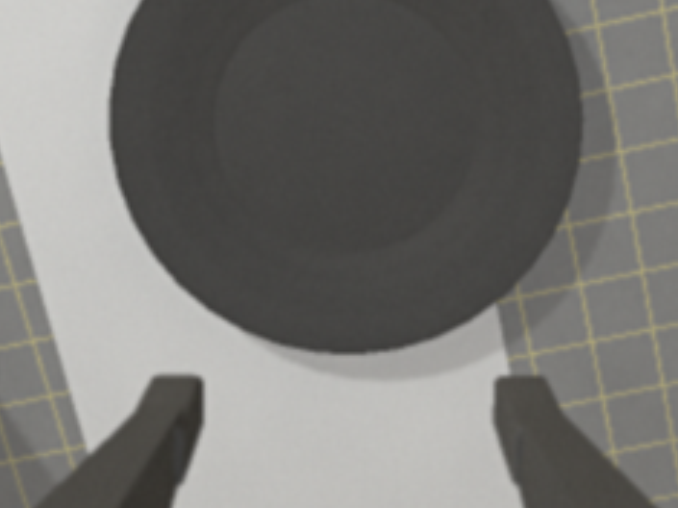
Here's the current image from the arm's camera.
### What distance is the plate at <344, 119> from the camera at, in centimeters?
42.4

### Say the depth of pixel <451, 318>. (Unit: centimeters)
43.7

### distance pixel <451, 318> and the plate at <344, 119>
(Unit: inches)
4.7

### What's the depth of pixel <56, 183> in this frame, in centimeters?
44.8

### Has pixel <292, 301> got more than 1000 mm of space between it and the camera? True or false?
False.

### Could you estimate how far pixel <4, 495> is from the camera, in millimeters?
507

